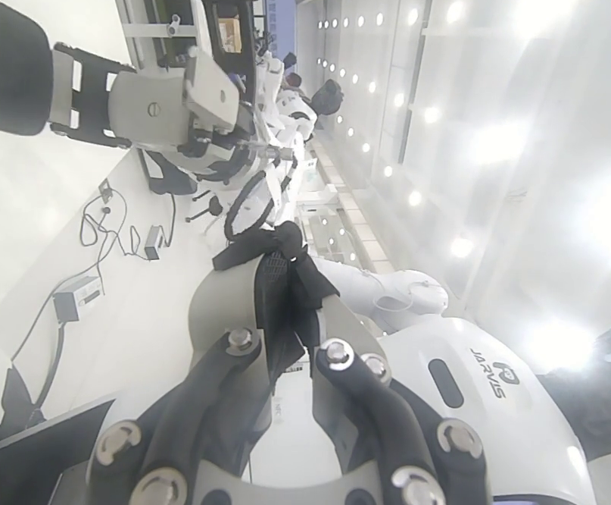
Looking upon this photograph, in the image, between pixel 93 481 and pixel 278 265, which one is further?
pixel 278 265

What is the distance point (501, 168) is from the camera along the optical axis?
4370 millimetres

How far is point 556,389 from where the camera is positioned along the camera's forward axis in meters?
0.510

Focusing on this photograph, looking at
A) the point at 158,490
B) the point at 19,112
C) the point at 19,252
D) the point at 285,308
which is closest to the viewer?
the point at 158,490

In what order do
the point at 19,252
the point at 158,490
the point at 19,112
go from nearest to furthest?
the point at 158,490 < the point at 19,112 < the point at 19,252

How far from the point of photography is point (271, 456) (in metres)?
0.394

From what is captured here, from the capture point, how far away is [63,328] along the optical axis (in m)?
1.446

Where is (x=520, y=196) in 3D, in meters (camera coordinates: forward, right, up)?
(4.174, 2.590, 0.654)

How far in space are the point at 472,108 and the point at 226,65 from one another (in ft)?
17.439

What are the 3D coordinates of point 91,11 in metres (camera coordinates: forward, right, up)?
(0.552, -0.343, 0.384)

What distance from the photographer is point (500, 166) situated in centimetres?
438.8

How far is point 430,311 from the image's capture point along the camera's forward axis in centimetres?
56.3

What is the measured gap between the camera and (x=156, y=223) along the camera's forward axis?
268.6 centimetres

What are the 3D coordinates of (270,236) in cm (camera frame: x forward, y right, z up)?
(12.9, -1.3, 0.6)

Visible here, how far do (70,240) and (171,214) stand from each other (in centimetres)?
156.8

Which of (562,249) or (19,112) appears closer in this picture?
(19,112)

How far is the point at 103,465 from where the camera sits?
0.067 metres

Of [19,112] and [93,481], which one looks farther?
[19,112]

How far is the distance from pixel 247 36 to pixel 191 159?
0.313ft

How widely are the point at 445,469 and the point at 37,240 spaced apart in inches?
17.84

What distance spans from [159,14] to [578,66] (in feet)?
12.880

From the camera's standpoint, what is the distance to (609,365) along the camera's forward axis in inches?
19.58

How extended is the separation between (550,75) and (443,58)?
5.818 ft
